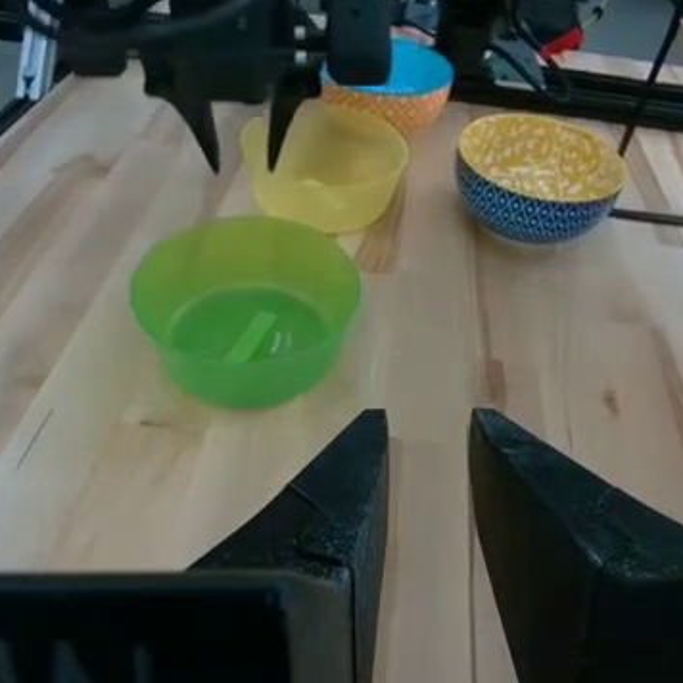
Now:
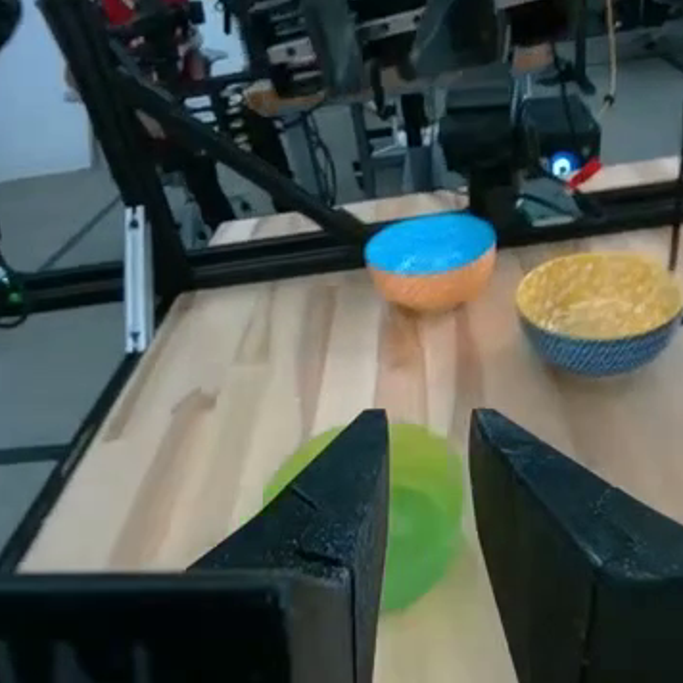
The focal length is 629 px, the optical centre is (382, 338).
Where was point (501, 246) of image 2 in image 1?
[455, 94]
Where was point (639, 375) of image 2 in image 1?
[557, 251]
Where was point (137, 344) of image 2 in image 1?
[29, 90]
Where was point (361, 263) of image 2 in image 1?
hidden
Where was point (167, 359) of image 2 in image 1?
[61, 118]
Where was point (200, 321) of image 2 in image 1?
[109, 89]
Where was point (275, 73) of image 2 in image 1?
moved
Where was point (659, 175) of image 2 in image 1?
[629, 73]
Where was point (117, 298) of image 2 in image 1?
[11, 36]
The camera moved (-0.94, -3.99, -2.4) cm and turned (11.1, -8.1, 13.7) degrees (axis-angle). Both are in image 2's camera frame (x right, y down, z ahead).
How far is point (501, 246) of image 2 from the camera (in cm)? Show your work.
Same point in image 1: (455, 94)
Lens distortion: small
Without the rotation = (455, 94) rotated by (-11.1, 8.1, -13.7) degrees = (496, 202)
Parallax in y = 202 - 246 = -44 px
Pixels from centre = 202 - 338 = -136 px
Depth = (focal length * move down - pixels from centre * move ahead) / parallax = (629 * (-3.99) - (-136) * (-2.4)) / (-44) = (-2509.71 - 326.4) / (-44) = -2836.11 / (-44) = 64.5 cm
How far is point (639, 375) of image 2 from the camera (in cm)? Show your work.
Same point in image 1: (557, 251)
Lens distortion: small
Without the rotation = (557, 251) rotated by (-11.1, 8.1, -13.7) degrees = (641, 320)
Parallax in y = 320 - 375 = -55 px
Pixels from centre = 320 - 338 = -18 px
Depth = (focal length * move down - pixels from centre * move ahead) / parallax = (629 * (-3.99) - (-18) * (-2.4)) / (-55) = (-2509.71 - 43.2) / (-55) = -2552.91 / (-55) = 46.4 cm
